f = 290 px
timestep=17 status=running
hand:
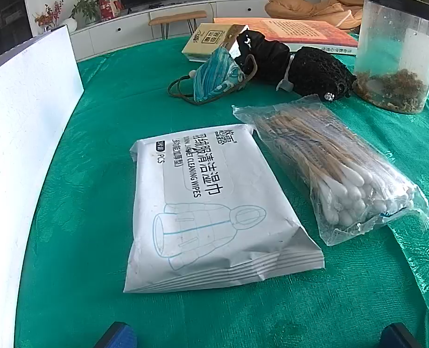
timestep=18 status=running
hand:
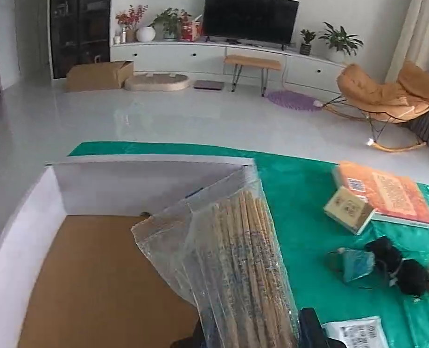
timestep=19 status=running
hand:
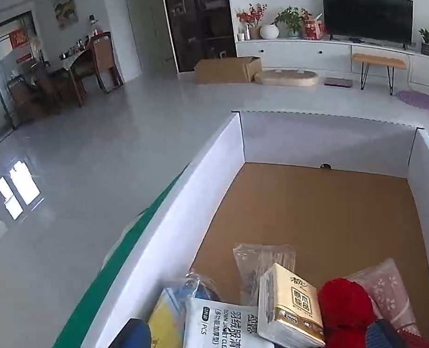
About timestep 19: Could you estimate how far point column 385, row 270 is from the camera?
The depth is 237 mm.
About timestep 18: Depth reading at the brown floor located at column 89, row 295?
The brown floor located at column 89, row 295 sits about 312 mm away.
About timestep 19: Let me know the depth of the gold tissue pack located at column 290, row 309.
The depth is 186 mm.
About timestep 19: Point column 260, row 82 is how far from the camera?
Estimated at 2648 mm.
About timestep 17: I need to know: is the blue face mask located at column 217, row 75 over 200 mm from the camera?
yes
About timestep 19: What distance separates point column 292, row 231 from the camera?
345 mm from the camera.
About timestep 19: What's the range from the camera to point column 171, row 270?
283 mm, roughly.
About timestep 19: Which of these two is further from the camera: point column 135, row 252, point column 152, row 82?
Point column 152, row 82 is deeper.
